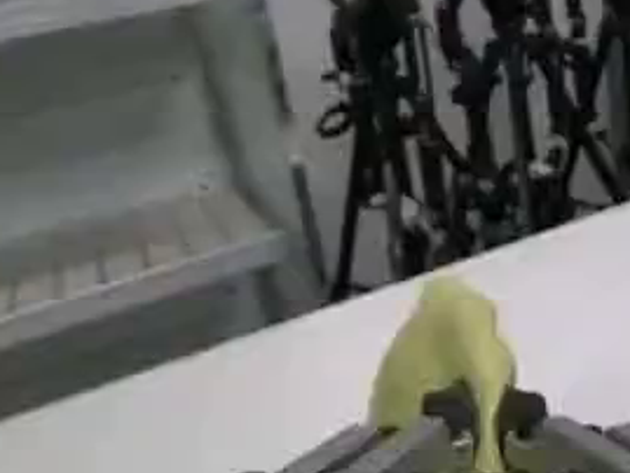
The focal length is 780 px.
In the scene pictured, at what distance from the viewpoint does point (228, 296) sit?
1459 millimetres

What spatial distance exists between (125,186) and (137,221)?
103 millimetres

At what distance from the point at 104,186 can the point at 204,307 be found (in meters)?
0.28

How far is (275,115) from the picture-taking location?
969mm

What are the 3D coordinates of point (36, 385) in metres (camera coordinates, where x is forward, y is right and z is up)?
(1.404, -0.462, -0.251)

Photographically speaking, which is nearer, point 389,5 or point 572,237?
point 572,237

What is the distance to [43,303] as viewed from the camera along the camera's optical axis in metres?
1.05

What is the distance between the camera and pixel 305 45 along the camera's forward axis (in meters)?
1.62

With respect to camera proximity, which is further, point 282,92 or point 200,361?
point 282,92

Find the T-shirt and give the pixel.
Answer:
(446, 361)

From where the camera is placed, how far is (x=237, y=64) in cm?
110.5

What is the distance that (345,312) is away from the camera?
2.150ft

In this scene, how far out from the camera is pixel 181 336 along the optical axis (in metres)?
1.46

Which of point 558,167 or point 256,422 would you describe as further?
point 558,167

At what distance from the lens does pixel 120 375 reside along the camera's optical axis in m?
1.44

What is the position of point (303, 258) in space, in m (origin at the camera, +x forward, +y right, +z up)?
(1.042, -0.011, -0.029)

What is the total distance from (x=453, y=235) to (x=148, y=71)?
1.951 ft

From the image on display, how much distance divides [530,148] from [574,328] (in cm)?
92.2
